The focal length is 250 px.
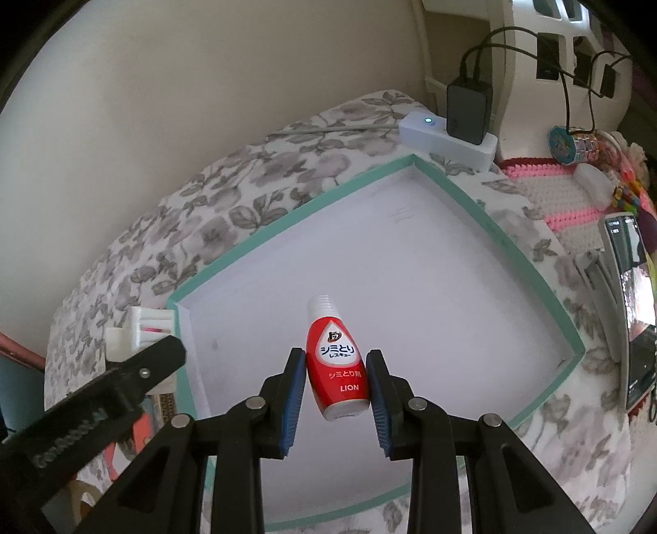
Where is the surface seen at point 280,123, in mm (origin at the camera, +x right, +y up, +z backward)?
(-99, 313, -395)

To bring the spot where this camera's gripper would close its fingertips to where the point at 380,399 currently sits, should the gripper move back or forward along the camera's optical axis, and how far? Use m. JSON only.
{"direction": "back", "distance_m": 0.041}

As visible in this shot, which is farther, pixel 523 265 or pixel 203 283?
pixel 203 283

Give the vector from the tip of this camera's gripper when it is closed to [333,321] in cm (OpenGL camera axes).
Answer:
(-0.1, 2.0, -0.4)

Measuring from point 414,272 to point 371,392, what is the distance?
0.395 feet

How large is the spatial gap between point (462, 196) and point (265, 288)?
19.5 centimetres

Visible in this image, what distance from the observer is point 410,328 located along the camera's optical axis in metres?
0.18

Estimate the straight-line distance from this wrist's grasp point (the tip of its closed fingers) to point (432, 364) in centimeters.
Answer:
7.9

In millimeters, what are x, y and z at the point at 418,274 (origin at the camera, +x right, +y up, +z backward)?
(69, 13, -195)

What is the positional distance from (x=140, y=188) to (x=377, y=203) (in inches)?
19.68

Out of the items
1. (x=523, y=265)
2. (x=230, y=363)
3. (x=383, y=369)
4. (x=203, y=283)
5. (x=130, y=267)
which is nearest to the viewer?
(x=383, y=369)

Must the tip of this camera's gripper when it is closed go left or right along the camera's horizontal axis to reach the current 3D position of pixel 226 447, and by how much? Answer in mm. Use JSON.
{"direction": "left", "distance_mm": 31}

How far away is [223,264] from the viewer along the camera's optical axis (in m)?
0.23

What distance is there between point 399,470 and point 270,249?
8.65 inches

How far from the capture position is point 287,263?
234mm

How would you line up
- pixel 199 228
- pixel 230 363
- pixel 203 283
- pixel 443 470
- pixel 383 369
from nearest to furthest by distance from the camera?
pixel 443 470 → pixel 383 369 → pixel 230 363 → pixel 203 283 → pixel 199 228

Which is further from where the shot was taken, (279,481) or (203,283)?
(203,283)

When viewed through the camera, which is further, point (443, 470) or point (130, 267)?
point (130, 267)

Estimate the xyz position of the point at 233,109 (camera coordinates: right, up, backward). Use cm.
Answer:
(-18.1, 32.7, -34.7)

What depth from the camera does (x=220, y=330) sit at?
0.23 meters

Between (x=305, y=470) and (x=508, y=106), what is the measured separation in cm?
39.7

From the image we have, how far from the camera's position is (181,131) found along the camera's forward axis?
1.126ft

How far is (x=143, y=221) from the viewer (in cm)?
39.4

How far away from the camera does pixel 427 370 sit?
0.535 ft

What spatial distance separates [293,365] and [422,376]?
0.333ft

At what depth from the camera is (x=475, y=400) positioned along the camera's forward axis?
14.4 cm

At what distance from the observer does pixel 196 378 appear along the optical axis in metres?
0.21
